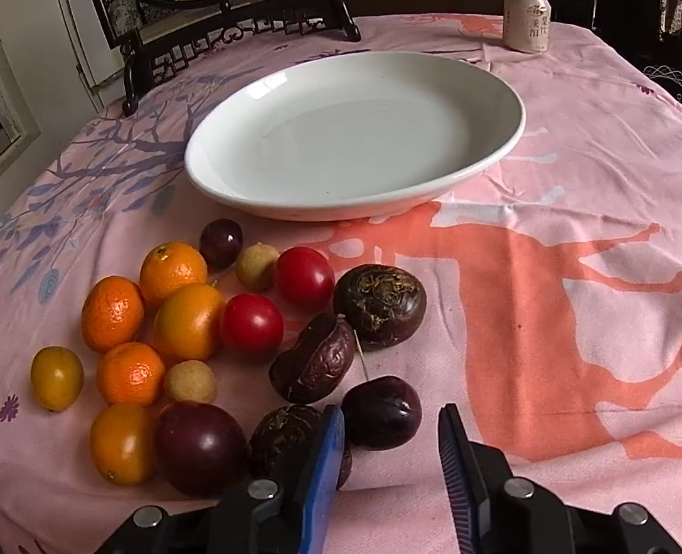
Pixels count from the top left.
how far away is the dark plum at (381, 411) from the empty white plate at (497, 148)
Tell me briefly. approx 17.0 cm
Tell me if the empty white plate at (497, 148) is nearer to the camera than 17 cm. no
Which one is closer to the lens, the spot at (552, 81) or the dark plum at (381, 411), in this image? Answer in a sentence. I'd say the dark plum at (381, 411).
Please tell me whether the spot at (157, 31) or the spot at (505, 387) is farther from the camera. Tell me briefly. The spot at (157, 31), by depth.
